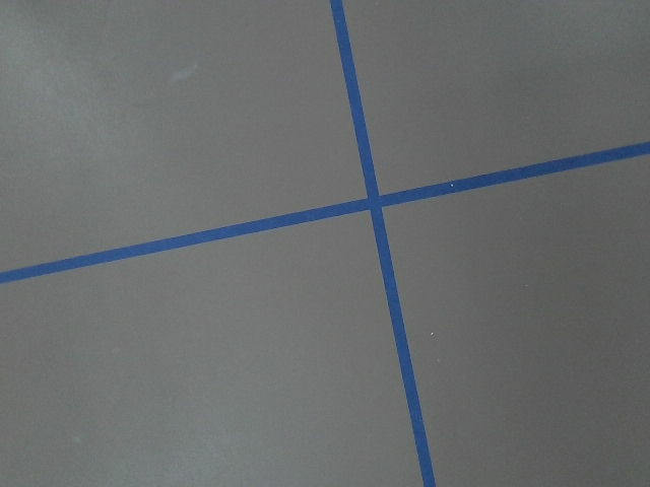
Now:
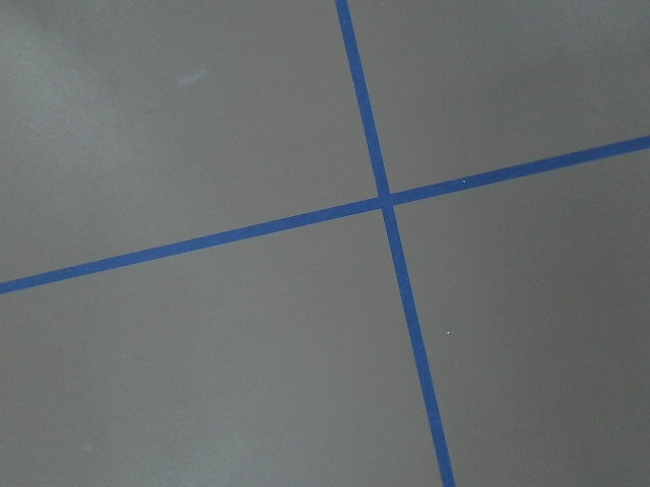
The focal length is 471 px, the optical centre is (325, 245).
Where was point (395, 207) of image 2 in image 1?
[383, 209]
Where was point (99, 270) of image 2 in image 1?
[89, 263]
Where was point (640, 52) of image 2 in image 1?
[632, 61]
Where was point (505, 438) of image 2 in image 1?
[484, 437]
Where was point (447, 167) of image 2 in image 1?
[436, 171]
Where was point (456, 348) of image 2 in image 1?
[439, 349]
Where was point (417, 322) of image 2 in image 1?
[402, 322]
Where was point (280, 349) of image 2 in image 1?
[267, 345]
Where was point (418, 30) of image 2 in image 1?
[412, 32]
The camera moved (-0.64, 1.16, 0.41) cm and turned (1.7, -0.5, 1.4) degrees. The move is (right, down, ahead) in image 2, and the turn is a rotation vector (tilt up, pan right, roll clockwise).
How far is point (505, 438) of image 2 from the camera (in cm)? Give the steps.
In image 1: (484, 437)
Lens distortion: small
Corrected for the turn = (484, 437) rotated by (-1.7, 0.5, -1.4) degrees = (496, 450)
Shift in y = 450 - 438 = 12 px
Pixels from centre = 450 - 245 = 205 px
Depth = (focal length * move down - pixels from centre * move ahead) / shift = (471 * 1.16 - 205 * 0.41) / 12 = (546.36 - 84.05) / 12 = 462.31 / 12 = 38.5 cm
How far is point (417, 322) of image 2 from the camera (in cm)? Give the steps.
In image 1: (402, 322)
Lens distortion: small
Corrected for the turn = (402, 322) rotated by (-1.7, 0.5, -1.4) degrees = (409, 335)
Shift in y = 335 - 322 = 13 px
Pixels from centre = 335 - 245 = 90 px
Depth = (focal length * move down - pixels from centre * move ahead) / shift = (471 * 1.16 - 90 * 0.41) / 13 = (546.36 - 36.9) / 13 = 509.46 / 13 = 39.2 cm
